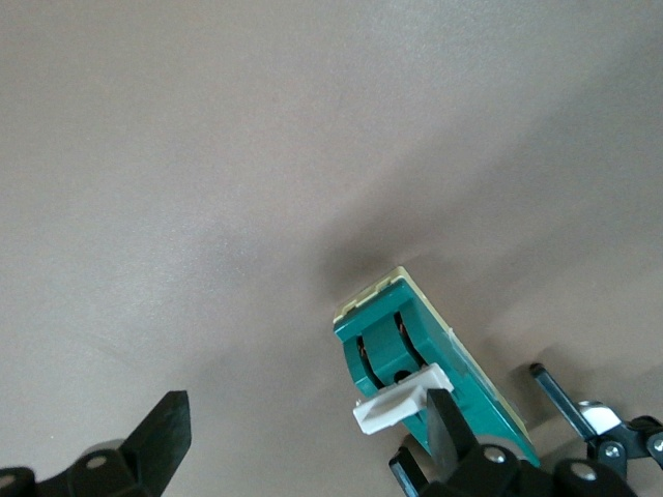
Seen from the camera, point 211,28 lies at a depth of 18.7 cm.
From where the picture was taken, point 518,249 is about 19.9 cm away.
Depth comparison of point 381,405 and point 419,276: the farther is point 419,276.
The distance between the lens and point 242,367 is 23.5 cm.
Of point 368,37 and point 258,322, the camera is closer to point 368,37.
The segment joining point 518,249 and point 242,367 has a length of 16.5 cm.
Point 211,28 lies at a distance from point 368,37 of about 7.4 cm.
